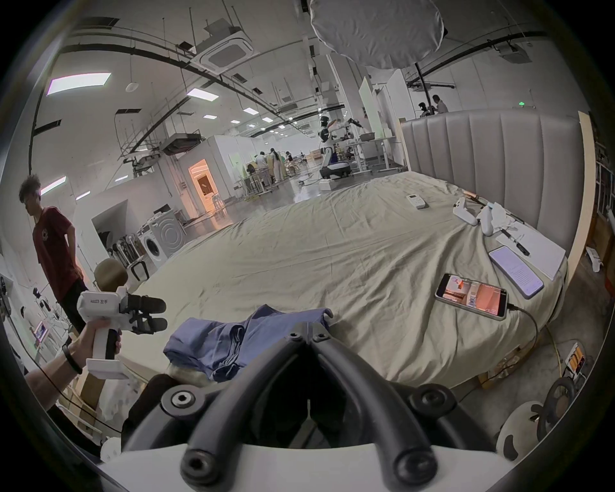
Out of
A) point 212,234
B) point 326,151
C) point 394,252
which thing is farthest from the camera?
point 326,151

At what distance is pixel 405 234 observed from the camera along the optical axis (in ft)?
1.60

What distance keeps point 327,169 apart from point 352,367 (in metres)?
4.30

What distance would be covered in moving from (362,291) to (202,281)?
601mm

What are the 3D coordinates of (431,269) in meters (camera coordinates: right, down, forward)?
(0.273, 0.052, 0.337)

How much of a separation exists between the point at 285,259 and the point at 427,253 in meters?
0.42

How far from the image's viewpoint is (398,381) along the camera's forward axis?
191mm

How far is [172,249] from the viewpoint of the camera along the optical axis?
7.851 feet

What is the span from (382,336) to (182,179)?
9.00 metres

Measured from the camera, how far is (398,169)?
3.25 m

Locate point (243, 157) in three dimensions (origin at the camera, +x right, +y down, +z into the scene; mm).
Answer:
(-2746, -3777, 6876)

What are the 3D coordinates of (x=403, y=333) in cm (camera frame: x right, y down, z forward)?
(15.9, 14.4, 25.2)

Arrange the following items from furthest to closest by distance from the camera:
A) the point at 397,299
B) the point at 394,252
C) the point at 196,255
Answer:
the point at 196,255
the point at 394,252
the point at 397,299

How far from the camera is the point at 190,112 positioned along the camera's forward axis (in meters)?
5.22

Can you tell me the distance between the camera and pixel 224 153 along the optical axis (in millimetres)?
6311

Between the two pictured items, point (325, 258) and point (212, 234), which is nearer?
point (325, 258)

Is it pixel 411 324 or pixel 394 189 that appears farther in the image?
pixel 394 189

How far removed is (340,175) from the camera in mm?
3896

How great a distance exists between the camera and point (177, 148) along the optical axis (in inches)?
210.78

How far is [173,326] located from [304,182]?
5.04 metres

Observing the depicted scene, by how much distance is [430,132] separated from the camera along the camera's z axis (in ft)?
2.16

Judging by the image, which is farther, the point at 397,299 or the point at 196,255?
the point at 196,255

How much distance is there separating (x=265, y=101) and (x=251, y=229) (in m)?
8.18
